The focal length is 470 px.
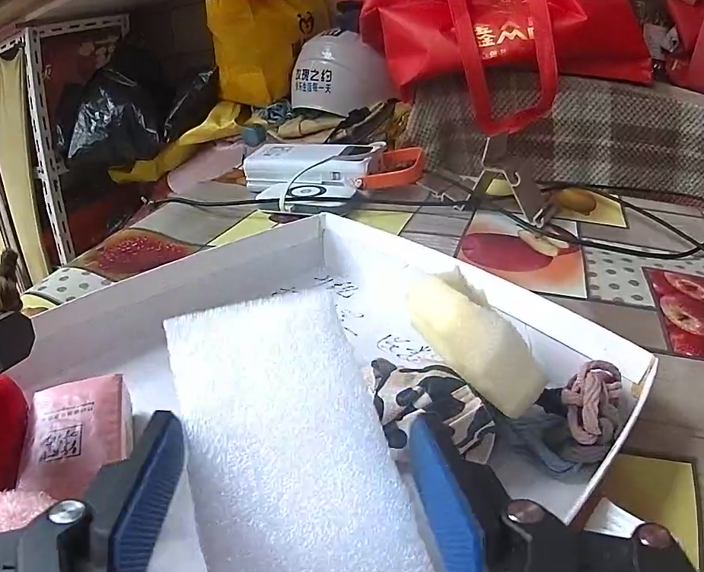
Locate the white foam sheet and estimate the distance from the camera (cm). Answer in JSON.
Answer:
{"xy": [294, 452], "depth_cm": 10.6}

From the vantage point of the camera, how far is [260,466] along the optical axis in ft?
0.342

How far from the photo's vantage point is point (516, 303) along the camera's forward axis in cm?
23.5

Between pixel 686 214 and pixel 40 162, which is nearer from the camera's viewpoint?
pixel 686 214

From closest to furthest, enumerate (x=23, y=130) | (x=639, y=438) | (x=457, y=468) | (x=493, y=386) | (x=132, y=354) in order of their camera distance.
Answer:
1. (x=457, y=468)
2. (x=493, y=386)
3. (x=639, y=438)
4. (x=132, y=354)
5. (x=23, y=130)

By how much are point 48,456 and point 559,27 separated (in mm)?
637

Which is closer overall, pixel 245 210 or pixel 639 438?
pixel 639 438

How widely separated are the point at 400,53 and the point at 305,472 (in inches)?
24.66

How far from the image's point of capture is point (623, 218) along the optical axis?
0.418m

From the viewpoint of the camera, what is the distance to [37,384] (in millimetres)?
228

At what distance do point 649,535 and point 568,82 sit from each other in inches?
24.02

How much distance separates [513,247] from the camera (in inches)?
14.54

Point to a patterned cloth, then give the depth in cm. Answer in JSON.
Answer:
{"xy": [423, 392], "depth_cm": 16.8}

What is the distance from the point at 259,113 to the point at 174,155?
0.196 metres

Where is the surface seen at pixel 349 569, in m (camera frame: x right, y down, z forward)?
(0.001, 0.067, 0.097)

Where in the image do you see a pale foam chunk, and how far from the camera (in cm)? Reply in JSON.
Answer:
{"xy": [476, 345], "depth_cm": 16.2}

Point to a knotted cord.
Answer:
[594,392]

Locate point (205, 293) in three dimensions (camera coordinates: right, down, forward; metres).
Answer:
(-0.094, 0.004, 0.292)

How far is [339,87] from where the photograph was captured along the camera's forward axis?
2.450ft

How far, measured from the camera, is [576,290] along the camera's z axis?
0.308 m

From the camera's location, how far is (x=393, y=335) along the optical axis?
0.270 m
